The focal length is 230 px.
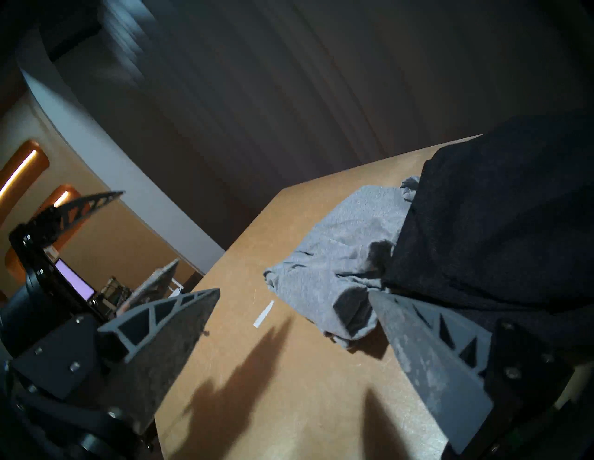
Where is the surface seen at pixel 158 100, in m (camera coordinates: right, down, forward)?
(-1.188, -1.125, 1.787)

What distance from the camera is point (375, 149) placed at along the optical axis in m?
1.01

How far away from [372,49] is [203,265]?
1.50m

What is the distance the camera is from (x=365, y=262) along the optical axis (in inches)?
7.30

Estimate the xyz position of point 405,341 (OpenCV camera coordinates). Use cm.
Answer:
(4.2, 4.2, 7.9)

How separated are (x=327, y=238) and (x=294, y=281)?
0.08m

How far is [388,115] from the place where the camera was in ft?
2.83

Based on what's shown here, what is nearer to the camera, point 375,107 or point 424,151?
point 424,151

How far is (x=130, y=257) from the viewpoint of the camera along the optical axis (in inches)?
62.96

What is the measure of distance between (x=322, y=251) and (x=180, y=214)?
1376 millimetres

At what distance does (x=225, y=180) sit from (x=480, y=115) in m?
2.00

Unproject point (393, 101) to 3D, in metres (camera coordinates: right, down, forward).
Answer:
(0.382, -0.486, 0.806)

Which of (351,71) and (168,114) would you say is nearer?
(351,71)

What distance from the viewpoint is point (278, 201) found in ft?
2.20

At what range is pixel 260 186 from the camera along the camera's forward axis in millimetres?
1862

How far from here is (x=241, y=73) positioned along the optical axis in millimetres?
1108

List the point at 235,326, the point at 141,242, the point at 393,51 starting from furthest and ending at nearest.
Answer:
the point at 141,242, the point at 393,51, the point at 235,326

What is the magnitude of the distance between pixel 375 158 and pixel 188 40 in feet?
4.09

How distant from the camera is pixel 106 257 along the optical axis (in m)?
1.51

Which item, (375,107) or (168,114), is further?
(168,114)

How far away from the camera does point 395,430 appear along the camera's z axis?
0.418ft

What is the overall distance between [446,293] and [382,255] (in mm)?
57

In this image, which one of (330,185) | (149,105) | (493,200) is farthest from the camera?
(149,105)
